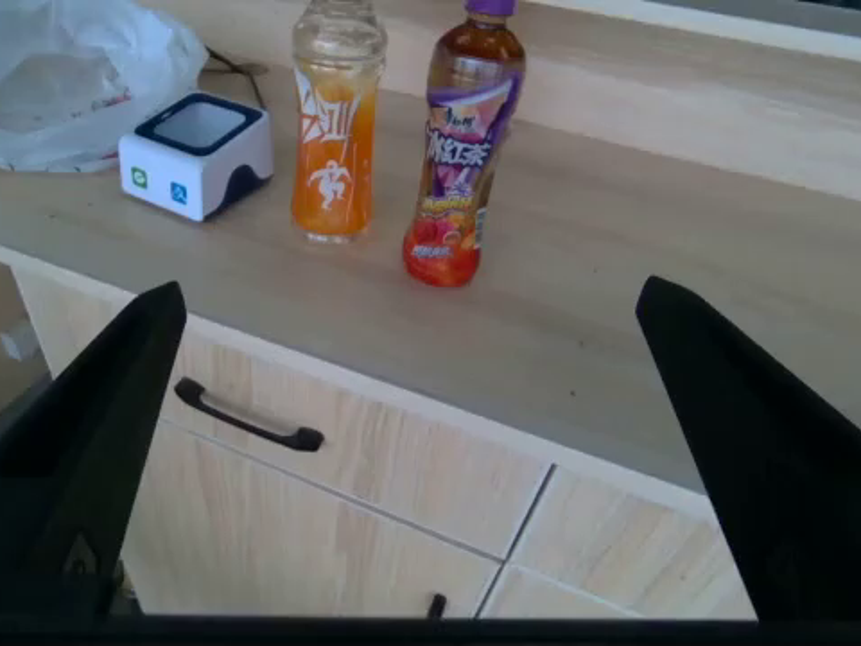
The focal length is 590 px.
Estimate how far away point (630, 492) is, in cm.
37.8
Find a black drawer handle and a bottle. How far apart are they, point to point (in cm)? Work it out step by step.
Black drawer handle: pixel (305, 440), depth ≈ 45.5 cm
Bottle: pixel (341, 34), depth ≈ 38.8 cm
Difference in the image plane ≈ 28.4 cm
Depth difference = 45.5 - 38.8 = 6.7 cm
Distance = sqrt(difference in the image plane^2 + depth difference^2) = sqrt(28.4^2 + 6.7^2) = 29.2 cm
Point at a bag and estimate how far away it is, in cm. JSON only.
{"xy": [38, 78], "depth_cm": 71.4}
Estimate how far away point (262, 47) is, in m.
0.838
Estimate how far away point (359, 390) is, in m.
0.404
